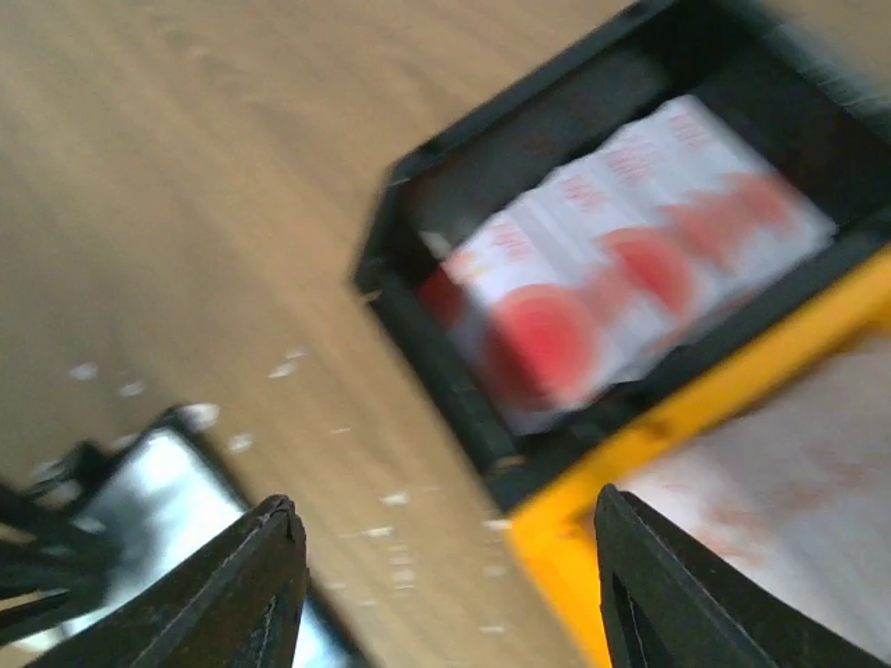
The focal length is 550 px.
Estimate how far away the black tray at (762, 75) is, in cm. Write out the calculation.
True size ~ 18.6 cm
Opposite edges: (412, 365), (839, 65)
Size in pixels = sqrt((839 - 412)**2 + (365 - 65)**2) = 522 px
Depth = focal length * true size / size in pixels = 550 * 18.6 / 522 = 19.6 cm
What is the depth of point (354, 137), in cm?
29.8
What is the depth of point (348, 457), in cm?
24.7
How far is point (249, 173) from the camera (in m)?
0.305
